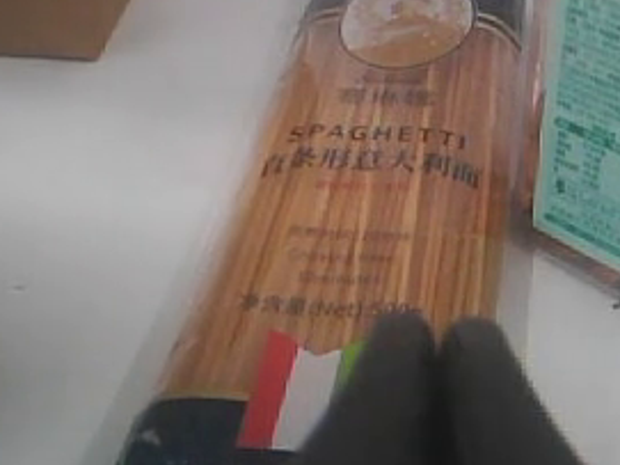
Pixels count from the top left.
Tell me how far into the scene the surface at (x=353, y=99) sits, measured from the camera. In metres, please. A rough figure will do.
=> Measured from the camera, the surface at (x=353, y=99) is 0.39 m away.
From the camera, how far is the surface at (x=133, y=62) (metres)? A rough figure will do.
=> The distance from the camera to the surface at (x=133, y=62) is 0.47 m.
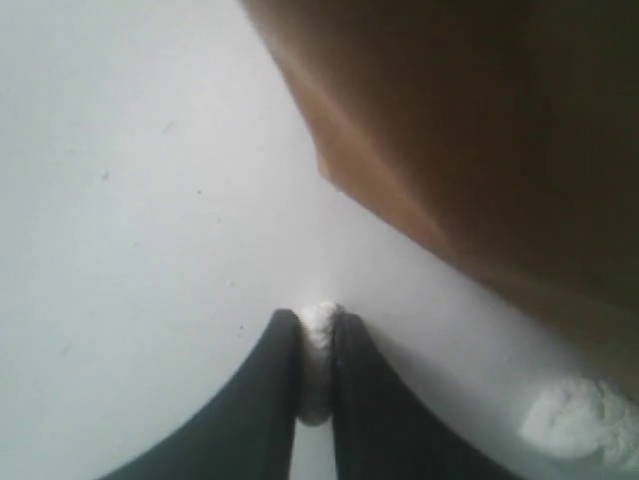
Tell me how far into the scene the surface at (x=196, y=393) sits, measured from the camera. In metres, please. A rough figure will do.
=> Measured from the camera, the surface at (x=196, y=393) is 0.13 m away.
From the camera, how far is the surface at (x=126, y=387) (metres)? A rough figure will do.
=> The distance from the camera to the surface at (x=126, y=387) is 0.13 m.
